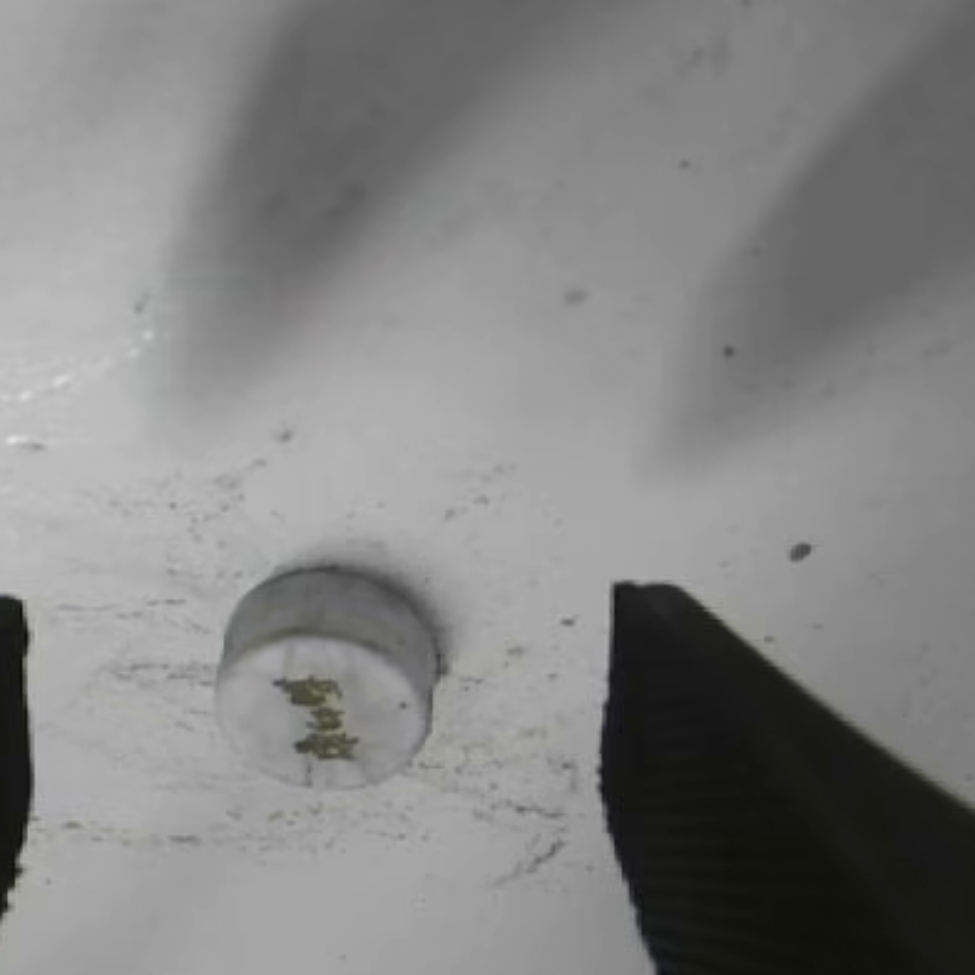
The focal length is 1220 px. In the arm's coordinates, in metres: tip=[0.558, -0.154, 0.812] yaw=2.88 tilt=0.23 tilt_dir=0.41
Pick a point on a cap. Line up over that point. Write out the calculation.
Cap: at (327, 670)
Spot straight below the gripper: (368, 475)
Error right in the picture: about -0.003 m
Error up in the picture: about -0.023 m
Picture right, in the arm's axes = (cos(yaw), sin(yaw)) = (cos(2.88), sin(2.88)) = (-0.966, 0.259)
Picture up, in the arm's axes = (-sin(yaw), cos(yaw)) = (-0.259, -0.966)
Move = error right * picture right + error up * picture up = -0.003 * (-0.966, 0.259) + (-0.023) * (-0.259, -0.966) = (0.009, 0.021) m
New position = tip + move = (0.558, -0.154) + (0.009, 0.021) = (0.567, -0.133) m
Length of the move = sqrt(0.009^2 + 0.021^2) = 0.023 m
Lined up to begin with (within 0.02 m)? 0.023 >= 0.02, so no
